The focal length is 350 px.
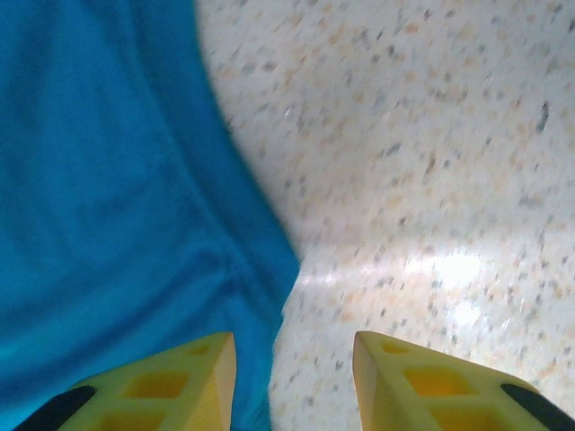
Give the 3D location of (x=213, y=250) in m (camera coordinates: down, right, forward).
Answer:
(0.011, -0.027, 0.125)

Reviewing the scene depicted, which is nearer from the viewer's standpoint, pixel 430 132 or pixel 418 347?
pixel 418 347

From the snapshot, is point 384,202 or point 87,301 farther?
point 87,301

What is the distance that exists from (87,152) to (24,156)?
24 mm

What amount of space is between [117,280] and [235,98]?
82 mm

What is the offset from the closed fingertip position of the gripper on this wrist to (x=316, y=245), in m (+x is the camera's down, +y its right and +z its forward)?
(-0.025, 0.008, 0.028)

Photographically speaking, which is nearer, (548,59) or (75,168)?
(548,59)

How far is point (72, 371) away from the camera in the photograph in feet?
0.497

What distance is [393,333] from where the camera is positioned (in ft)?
0.428

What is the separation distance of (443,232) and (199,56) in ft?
0.308

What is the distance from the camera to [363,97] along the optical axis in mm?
103

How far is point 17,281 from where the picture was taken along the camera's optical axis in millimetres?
139

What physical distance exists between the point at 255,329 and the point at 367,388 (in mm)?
61

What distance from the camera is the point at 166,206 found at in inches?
4.77

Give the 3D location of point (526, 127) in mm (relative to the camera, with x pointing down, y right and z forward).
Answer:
(-27, 69, 101)

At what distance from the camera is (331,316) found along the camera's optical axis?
131 millimetres

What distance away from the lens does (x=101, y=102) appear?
0.111 metres

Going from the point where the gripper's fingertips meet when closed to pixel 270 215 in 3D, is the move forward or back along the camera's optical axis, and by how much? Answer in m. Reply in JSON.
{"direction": "forward", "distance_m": 0.025}

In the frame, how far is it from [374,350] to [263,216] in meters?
0.058

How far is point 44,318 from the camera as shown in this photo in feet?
0.472

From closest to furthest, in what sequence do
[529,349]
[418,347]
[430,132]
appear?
[418,347]
[430,132]
[529,349]

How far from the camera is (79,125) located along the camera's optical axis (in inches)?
4.50

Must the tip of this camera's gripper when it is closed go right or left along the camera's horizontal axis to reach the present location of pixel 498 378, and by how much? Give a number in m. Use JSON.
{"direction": "right", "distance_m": 0.038}

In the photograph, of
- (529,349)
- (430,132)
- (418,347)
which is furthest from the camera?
(529,349)

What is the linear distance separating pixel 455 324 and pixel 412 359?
63mm

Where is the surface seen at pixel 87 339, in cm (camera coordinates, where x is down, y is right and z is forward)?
(5.0, -8.3, 14.4)

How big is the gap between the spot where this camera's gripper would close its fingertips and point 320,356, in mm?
50
